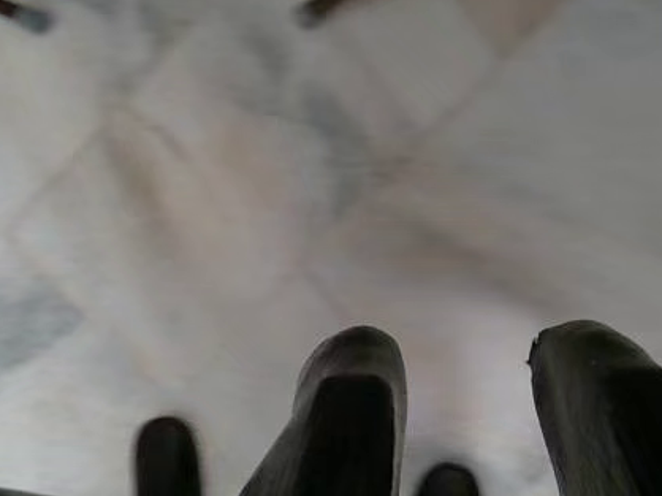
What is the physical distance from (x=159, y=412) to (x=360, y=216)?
0.29 meters

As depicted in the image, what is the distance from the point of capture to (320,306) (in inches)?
25.62

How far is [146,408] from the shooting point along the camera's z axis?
67.0cm

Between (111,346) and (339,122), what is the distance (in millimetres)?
341

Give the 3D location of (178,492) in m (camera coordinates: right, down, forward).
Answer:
(-0.151, 0.242, 0.621)

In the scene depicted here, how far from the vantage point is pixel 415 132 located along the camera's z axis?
659 mm

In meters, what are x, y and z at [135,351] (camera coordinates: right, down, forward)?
(-0.208, 0.111, 0.683)

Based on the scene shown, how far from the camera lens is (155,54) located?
2.512ft

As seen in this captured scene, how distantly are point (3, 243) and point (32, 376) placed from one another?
0.517ft

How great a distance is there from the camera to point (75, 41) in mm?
810

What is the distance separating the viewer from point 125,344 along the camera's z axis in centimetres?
68.6

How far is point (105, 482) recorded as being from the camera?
2.185 feet

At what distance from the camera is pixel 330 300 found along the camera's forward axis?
2.132 ft

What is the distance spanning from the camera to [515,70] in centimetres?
66.1

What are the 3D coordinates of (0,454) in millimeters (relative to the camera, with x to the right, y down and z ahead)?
(-358, 224, 695)

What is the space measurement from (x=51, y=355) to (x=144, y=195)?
0.20 metres

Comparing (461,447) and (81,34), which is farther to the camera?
(81,34)

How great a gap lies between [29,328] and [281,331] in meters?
0.29

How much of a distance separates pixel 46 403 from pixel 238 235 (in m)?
0.28

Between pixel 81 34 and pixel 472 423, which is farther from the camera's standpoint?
pixel 81 34
